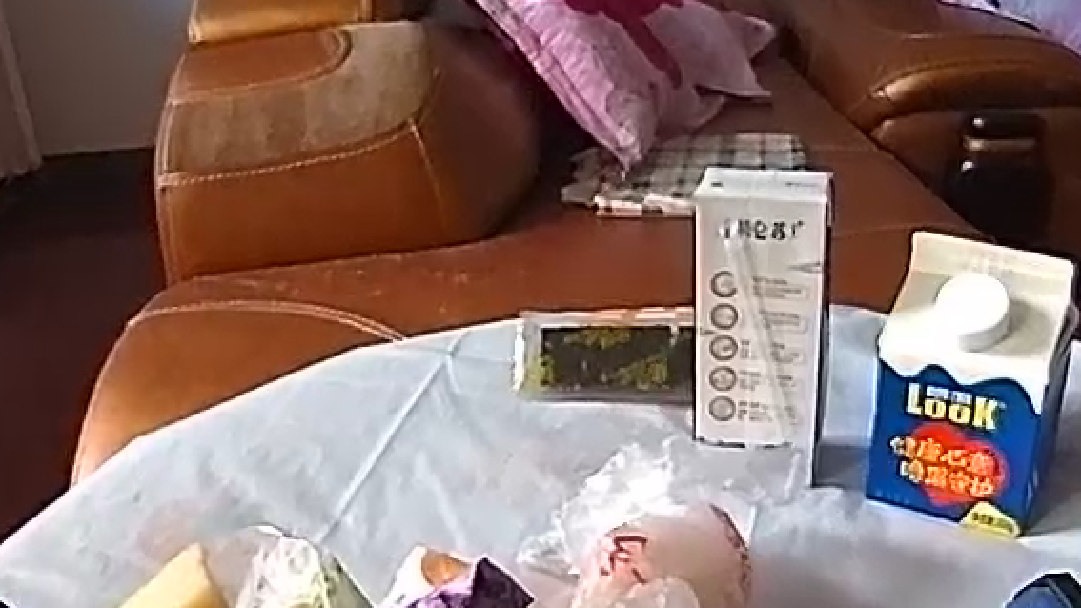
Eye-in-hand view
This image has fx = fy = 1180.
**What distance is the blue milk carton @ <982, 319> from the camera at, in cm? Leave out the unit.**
43.2

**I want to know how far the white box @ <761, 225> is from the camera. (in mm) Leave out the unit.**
466

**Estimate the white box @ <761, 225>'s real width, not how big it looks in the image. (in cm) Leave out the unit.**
5.3

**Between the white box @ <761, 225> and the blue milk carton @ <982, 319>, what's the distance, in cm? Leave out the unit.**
9.7

